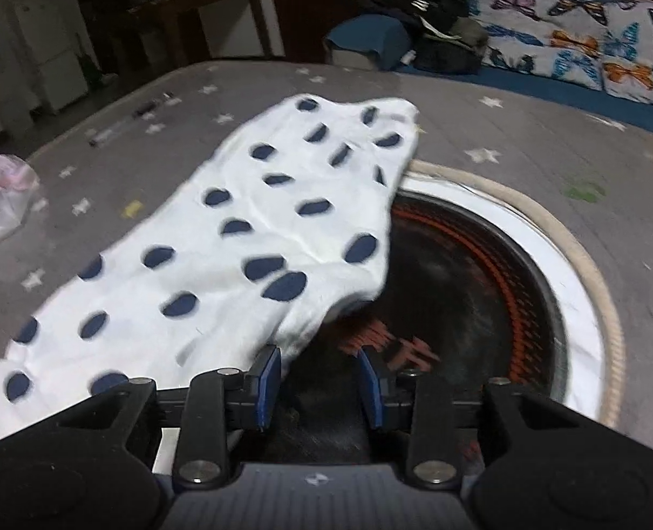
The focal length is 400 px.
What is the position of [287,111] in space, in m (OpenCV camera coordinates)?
(-0.033, -0.132, 0.330)

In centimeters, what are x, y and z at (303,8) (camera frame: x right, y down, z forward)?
(-13.0, -157.1, 210.3)

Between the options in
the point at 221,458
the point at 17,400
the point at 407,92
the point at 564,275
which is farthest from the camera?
the point at 407,92

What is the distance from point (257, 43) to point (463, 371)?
2.82m

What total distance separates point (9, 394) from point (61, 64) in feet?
14.87

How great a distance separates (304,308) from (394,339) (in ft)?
0.18

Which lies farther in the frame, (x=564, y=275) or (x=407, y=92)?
(x=407, y=92)

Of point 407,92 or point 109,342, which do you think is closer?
point 109,342

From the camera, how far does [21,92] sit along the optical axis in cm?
312.3

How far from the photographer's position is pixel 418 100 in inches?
15.00

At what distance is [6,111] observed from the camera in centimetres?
305.3

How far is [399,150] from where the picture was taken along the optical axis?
281 mm

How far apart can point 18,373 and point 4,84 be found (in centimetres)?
469.4

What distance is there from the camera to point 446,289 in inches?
8.23

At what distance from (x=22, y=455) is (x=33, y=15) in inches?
183.53

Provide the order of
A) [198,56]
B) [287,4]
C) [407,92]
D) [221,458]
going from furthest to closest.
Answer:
1. [198,56]
2. [287,4]
3. [407,92]
4. [221,458]

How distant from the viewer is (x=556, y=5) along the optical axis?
1.14m

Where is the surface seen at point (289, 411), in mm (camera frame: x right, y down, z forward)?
(-16, 66, 171)

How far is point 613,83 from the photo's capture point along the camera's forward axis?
3.536 feet

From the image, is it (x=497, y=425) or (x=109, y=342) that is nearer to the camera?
(x=497, y=425)

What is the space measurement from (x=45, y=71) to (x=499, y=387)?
4.62m

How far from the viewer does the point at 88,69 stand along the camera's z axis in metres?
3.48

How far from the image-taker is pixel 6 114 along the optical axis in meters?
3.07
